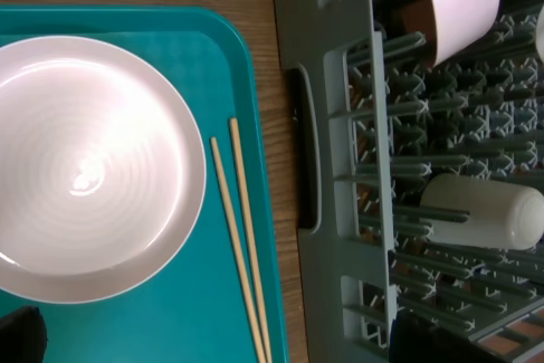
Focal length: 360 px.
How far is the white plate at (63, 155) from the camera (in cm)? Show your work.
Real size: about 18.0 cm
Opposite edges: (62, 36), (62, 302)
Apparent size = 302 - 36 = 266 px
Depth = focal length * real size / apparent size = 360 * 18.0 / 266 = 24.4 cm
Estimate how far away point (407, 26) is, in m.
0.293
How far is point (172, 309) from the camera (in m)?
0.309
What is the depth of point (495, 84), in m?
0.426
